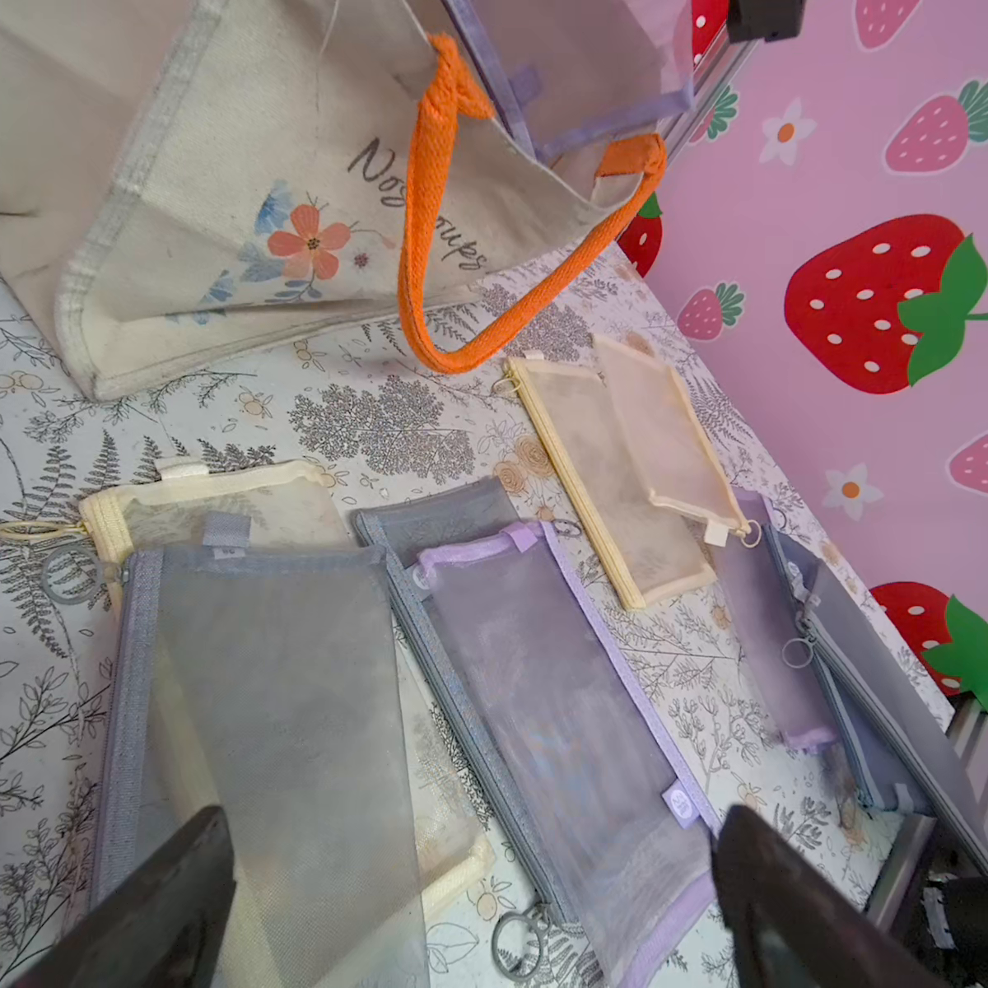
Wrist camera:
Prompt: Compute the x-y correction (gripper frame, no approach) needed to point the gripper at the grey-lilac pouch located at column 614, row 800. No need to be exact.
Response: You'd move 8 cm to the right and 20 cm down.

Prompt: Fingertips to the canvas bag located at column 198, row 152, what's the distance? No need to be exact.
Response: That's about 26 cm.

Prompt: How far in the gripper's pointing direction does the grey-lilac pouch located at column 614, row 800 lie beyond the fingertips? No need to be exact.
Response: About 15 cm, forward only.

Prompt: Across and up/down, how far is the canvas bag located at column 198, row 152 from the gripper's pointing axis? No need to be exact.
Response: To center the canvas bag located at column 198, row 152 on the tool axis, the gripper moves 12 cm to the left and 11 cm up.

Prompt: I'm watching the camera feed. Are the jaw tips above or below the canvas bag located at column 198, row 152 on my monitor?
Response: In the image, the jaw tips are below the canvas bag located at column 198, row 152.

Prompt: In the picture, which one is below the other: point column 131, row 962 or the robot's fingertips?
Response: In the picture, point column 131, row 962 is below the robot's fingertips.

